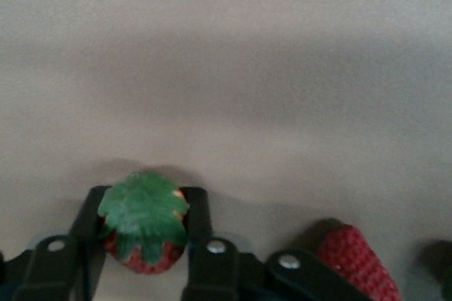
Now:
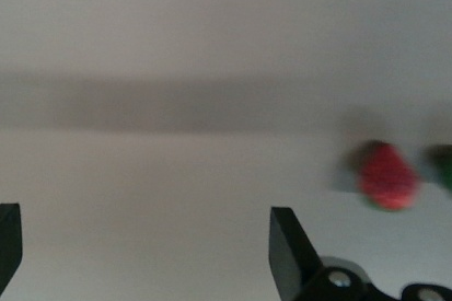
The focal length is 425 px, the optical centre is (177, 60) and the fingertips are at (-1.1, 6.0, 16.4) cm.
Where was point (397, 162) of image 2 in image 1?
[358, 247]
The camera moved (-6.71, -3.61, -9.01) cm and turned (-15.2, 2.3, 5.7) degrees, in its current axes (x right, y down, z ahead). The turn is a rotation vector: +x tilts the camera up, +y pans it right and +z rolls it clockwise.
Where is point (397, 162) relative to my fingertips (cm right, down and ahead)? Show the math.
Same point in image 1: (358, 247)
Lens distortion: small
Corrected for the turn = (358, 247) rotated by (15.2, -2.3, -5.7) degrees = (337, 106)
Parallax in x = 337 − 397 = -60 px
Pixels from centre = 337 − 177 = 160 px
Depth = (focal length × move right − pixels from centre × move ahead) / parallax = (425 × (-6.71) − 160 × (-9.01)) / (-60) = (-2851.75 − (-1441.6)) / (-60) = -1410.15 / (-60) = 23.5 cm
Right of the camera = (x − centre x) × depth / focal length = (397 − 177) × 23.5 / 425 = 12.2 cm
Down from the camera = (y − centre y) × depth / focal length = (162 − 60) × 23.5 / 425 = 5.6 cm
From the fingertips = (right, down, depth) − fingertips = (12.2, 5.6, 23.5) − (-1.1, 6.0, 16.4) = (13.3, -0.4, 7.1) cm
If I closed now, would that point be between the fingertips? no
